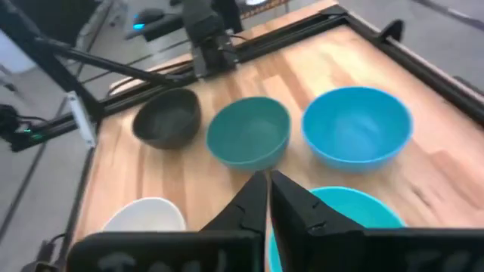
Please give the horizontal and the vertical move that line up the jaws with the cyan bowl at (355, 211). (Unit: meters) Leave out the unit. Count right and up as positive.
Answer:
(0.129, -0.137)
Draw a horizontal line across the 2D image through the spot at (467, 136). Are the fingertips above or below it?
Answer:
below
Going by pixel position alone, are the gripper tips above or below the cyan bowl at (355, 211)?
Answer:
above
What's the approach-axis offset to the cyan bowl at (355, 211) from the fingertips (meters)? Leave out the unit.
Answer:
0.154
